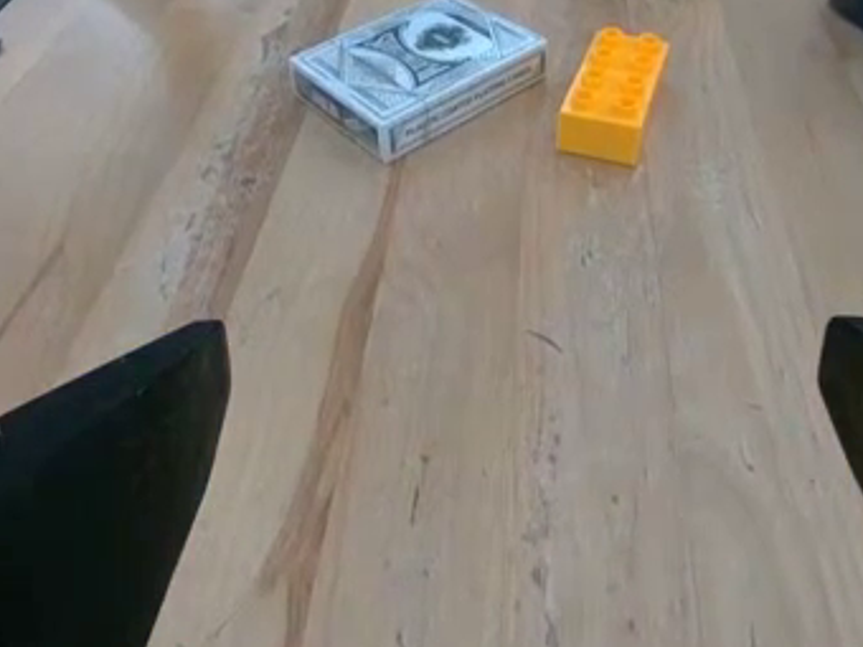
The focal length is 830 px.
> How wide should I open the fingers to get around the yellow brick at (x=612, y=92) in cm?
3.1
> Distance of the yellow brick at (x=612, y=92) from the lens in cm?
32.2
